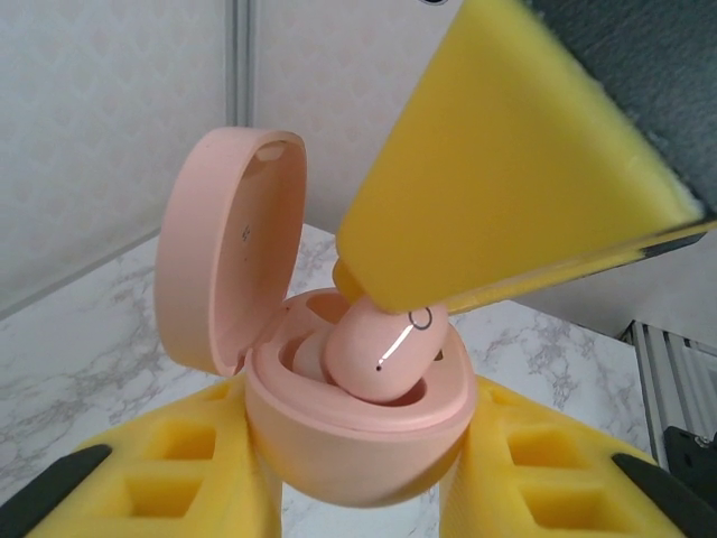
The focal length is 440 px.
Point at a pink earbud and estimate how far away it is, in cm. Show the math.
Location: (379, 353)
Endpoints: (366, 399), (375, 307)
Apparent size = √((375 − 366)² + (399 − 307)²) = 92 px
True size ≈ 1.4 cm
Distance from the camera = focal length × true size ÷ apparent size = 440 × 1.4 ÷ 92 = 6.7 cm
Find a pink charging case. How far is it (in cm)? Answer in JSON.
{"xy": [347, 451], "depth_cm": 6.5}
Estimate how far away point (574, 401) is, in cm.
52.3
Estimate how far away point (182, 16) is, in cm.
60.7
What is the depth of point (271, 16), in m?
0.692
